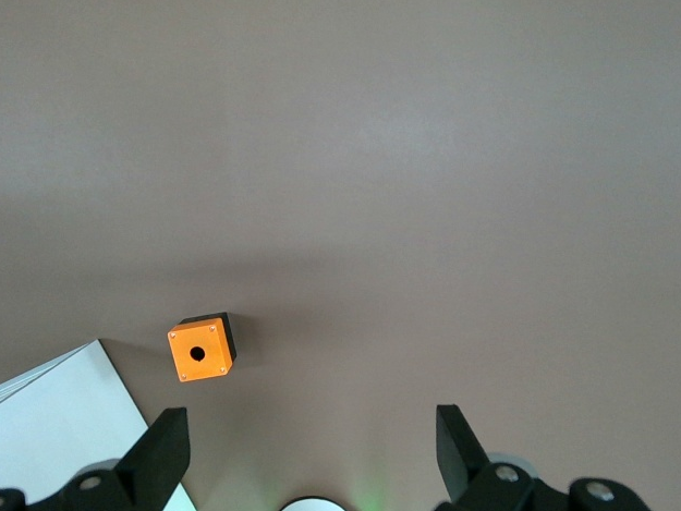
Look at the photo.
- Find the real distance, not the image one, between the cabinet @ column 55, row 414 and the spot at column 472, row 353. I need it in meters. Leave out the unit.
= 0.588
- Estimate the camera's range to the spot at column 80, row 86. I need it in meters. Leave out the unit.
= 0.603
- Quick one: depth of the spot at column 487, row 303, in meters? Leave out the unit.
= 0.658
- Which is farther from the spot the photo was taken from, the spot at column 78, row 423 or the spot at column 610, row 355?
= spot at column 610, row 355
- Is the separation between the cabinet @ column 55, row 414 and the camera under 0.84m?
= yes
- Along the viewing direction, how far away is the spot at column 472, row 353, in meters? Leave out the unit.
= 0.672
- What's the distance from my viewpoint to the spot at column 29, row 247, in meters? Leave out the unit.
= 0.642
